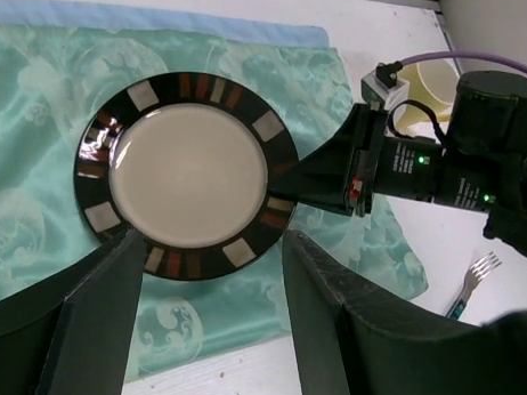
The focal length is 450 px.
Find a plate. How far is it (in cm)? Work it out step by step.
Pixel: (180, 154)
Endpoints: (75, 170), (268, 180)
Size in the image = √((268 - 75)² + (180 - 170)²) = 193 px
Physical size ≈ 19.2 cm
Distance = focal length · physical size / size in the image = 450 · 19.2 / 193 = 44.8 cm
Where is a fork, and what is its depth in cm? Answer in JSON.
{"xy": [477, 273], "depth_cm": 63.7}
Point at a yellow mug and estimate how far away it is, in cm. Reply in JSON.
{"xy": [434, 79], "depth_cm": 59.6}
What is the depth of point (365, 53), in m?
0.689
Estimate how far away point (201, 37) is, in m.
0.544
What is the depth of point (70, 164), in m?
0.429
